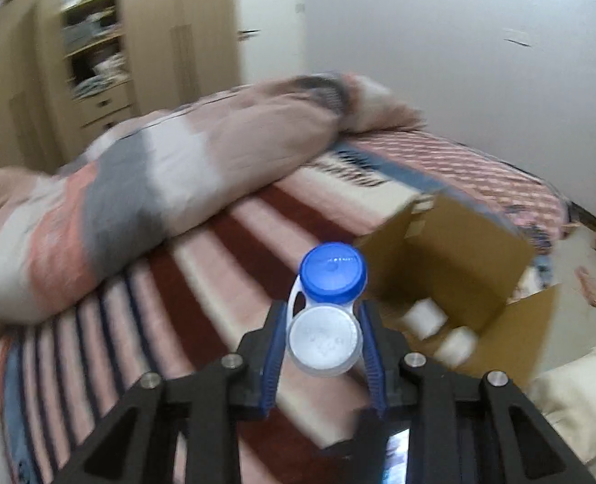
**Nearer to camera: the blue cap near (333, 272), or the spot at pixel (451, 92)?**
The nearer one is the blue cap near (333, 272).

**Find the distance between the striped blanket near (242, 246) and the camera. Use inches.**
It's about 20.2 in away.

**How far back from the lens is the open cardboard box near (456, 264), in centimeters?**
Roughly 29.1 cm.

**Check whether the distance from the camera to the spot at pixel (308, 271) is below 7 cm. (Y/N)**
N

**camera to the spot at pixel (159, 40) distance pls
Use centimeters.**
Close to 135.8 cm.

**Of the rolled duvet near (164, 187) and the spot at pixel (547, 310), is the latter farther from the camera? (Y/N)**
N

